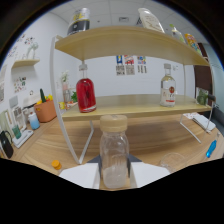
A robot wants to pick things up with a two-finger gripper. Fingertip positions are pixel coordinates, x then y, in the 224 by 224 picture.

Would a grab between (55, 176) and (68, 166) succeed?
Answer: Yes

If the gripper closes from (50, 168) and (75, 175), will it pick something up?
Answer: Yes

